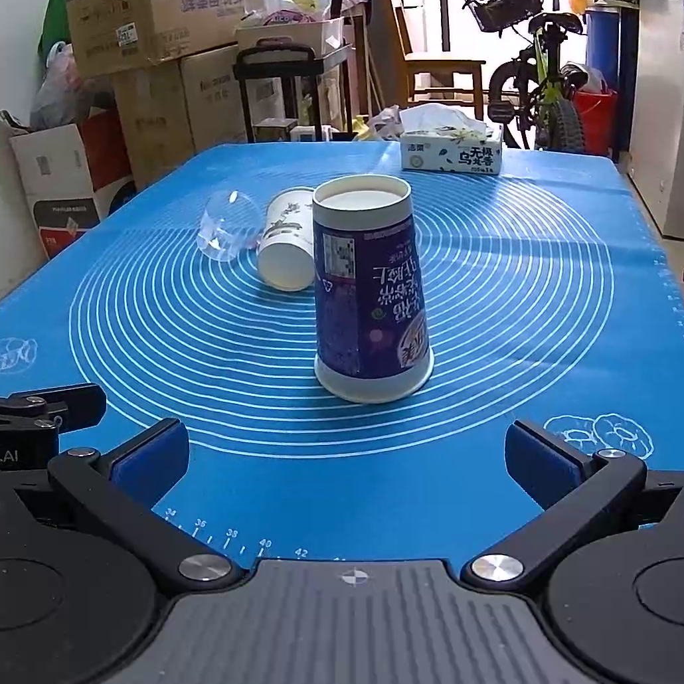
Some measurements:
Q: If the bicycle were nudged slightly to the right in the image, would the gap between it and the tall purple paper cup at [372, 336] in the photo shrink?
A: no
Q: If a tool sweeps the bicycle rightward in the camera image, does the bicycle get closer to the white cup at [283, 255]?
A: no
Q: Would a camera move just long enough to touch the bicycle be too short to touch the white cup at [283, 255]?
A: no
